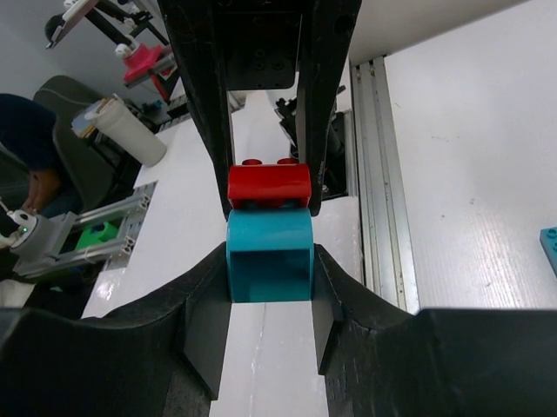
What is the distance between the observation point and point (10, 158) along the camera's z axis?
2.240m

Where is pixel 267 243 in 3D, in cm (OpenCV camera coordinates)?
(-0.7, 1.4, 12.4)

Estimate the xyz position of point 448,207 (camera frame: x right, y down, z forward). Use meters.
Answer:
(0.217, 0.002, 0.453)

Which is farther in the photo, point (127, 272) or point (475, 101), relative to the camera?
point (127, 272)

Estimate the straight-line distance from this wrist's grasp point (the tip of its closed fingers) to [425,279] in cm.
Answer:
32.7

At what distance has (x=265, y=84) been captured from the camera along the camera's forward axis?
0.193 metres

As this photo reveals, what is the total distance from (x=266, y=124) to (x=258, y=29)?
609 mm

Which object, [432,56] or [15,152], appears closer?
[432,56]

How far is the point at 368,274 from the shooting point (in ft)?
1.514

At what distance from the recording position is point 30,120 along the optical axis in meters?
1.527

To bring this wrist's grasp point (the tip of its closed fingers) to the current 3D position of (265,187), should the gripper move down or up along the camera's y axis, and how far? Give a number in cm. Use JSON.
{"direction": "up", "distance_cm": 2.6}

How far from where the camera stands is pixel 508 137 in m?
0.466

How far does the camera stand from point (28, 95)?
2369 mm

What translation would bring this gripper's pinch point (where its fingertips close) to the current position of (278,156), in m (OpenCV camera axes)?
(-0.010, -0.117, 0.532)

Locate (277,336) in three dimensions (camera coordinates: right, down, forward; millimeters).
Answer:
(-12, 180, 468)

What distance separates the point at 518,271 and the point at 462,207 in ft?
0.341

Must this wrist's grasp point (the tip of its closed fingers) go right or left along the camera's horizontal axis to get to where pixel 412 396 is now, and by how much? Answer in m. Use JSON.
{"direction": "right", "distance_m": 0.020}

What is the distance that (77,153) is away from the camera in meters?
1.717

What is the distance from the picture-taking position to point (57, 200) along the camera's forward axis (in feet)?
5.603

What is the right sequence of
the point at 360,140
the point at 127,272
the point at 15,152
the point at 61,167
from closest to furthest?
the point at 360,140 < the point at 127,272 < the point at 15,152 < the point at 61,167

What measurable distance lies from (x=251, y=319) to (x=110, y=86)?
256.7 centimetres

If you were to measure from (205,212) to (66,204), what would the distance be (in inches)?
55.33

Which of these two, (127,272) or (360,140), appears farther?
(127,272)

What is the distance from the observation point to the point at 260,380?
0.444m

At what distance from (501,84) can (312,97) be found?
515 mm

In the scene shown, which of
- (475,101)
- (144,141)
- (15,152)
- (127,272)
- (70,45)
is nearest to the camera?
(475,101)

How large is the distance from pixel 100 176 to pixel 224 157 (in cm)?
199.0
